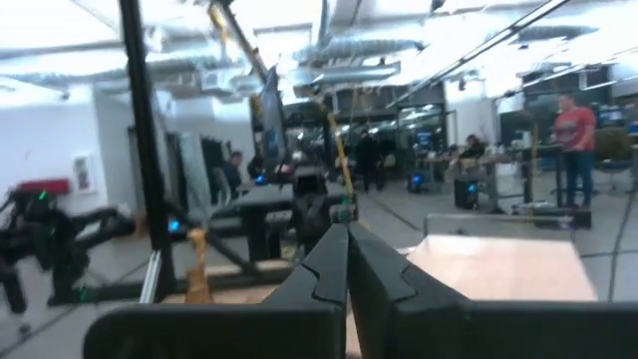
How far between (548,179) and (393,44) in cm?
283.0

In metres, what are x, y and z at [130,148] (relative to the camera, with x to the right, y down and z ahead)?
(-3.105, -0.560, 5.364)

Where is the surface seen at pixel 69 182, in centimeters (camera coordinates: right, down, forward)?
(-367.8, 1.9, 477.2)

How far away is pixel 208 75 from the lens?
197.52 inches

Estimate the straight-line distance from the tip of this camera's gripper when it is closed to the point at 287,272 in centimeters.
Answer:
72.7

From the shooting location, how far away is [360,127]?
584.4 centimetres

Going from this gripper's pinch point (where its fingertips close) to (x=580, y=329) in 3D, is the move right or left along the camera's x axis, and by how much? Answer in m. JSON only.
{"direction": "right", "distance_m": 0.018}

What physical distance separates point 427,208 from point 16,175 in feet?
19.874

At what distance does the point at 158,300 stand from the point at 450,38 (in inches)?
200.00

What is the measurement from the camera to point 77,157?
15.727 feet

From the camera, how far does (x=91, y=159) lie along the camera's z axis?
4823 mm

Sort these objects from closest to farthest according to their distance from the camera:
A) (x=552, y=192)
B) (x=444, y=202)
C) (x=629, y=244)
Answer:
(x=629, y=244)
(x=552, y=192)
(x=444, y=202)

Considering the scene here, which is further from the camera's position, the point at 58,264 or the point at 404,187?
the point at 404,187

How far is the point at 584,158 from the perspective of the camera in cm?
388.3

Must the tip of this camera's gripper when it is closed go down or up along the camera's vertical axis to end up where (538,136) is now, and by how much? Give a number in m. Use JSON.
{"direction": "up", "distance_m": 0.596}

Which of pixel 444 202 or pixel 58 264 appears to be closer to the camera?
pixel 58 264

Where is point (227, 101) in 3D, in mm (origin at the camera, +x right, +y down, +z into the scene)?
(-1441, -1311, 5266)

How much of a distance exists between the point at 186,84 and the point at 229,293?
5.120 metres

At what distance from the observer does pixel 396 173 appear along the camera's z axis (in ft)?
18.993

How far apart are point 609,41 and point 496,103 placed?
1.674 m

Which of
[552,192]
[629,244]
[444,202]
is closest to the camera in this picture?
[629,244]

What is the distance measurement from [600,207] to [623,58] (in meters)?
2.336

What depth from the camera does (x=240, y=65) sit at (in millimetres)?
4856

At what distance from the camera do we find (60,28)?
3841 mm

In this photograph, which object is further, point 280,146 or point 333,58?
point 333,58

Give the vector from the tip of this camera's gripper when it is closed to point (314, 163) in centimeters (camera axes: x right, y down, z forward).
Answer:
(-1.4, -5.8, 58.2)

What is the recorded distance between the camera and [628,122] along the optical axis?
4804 mm
